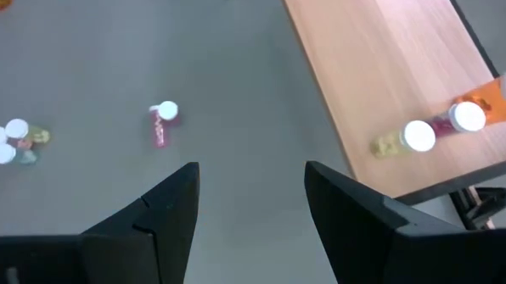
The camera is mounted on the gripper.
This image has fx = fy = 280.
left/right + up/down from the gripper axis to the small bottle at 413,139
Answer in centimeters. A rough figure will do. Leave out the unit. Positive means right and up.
[14, -3]
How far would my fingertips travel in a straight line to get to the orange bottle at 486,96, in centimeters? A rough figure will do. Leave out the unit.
28
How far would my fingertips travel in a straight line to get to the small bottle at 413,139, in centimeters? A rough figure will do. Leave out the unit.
18
